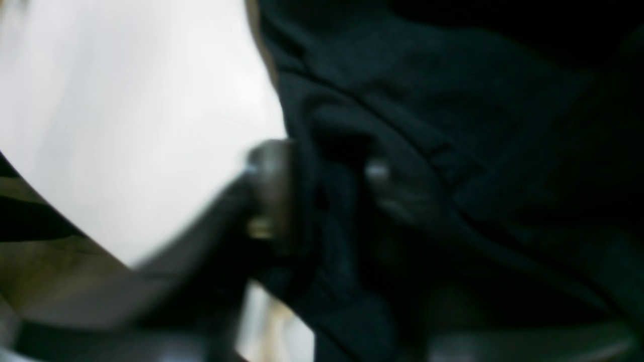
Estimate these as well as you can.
<question>Work out how far the point at <34, 77> is from the camera's viewpoint.
[a] 56 millimetres
[b] 124 millimetres
[c] 83 millimetres
[d] 37 millimetres</question>
<answer>[b] 124 millimetres</answer>
<question>Work out how far the point at <37, 146> is from the camera's viewpoint.
[a] 70 millimetres
[b] 122 millimetres</question>
<answer>[b] 122 millimetres</answer>
<question>Work out how far the point at <113, 59> is from the camera's viewpoint.
[a] 252 millimetres
[b] 119 millimetres</question>
<answer>[b] 119 millimetres</answer>
<question>Work out how far the point at <195, 52> is from the camera's viewpoint.
[a] 188 millimetres
[b] 114 millimetres</question>
<answer>[b] 114 millimetres</answer>
